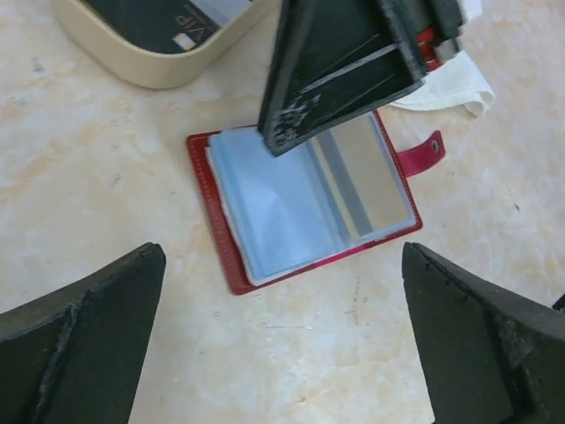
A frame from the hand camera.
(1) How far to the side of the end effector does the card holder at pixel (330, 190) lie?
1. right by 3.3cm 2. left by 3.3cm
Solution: 1
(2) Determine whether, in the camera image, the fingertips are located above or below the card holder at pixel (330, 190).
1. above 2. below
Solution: 2
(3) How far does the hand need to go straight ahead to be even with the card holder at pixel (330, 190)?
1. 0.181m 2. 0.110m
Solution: 2
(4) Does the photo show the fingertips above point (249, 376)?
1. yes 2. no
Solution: 1
